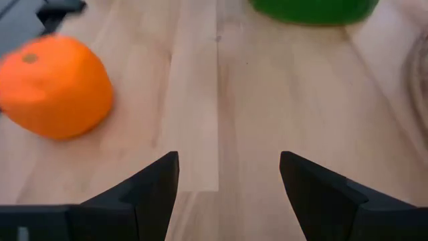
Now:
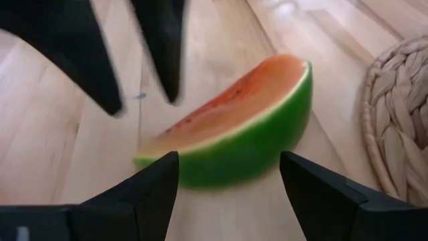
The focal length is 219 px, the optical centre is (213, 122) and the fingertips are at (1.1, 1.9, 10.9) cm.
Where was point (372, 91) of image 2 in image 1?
[421, 63]
